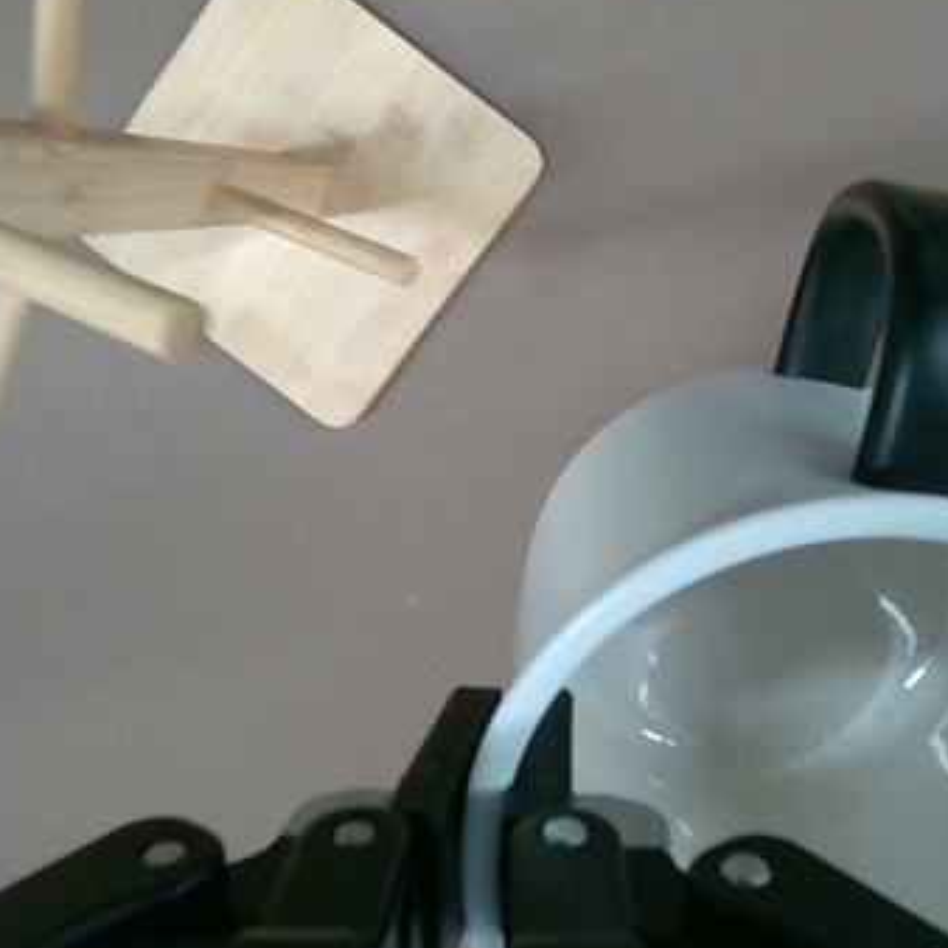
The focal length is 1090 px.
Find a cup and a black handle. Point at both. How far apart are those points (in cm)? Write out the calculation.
Cup: at (873, 666), depth ≈ 20.6 cm
Black handle: at (910, 265), depth ≈ 12.9 cm
Offset in the image plane ≈ 7.1 cm
Depth offset = 20.6 − 12.9 = 7.7 cm
Total distance = √(offset in the image plane² + depth offset²) = √(7.1² + 7.7²) = 10.5 cm
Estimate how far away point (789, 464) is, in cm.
13.9
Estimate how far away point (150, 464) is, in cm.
52.2
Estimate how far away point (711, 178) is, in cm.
48.2
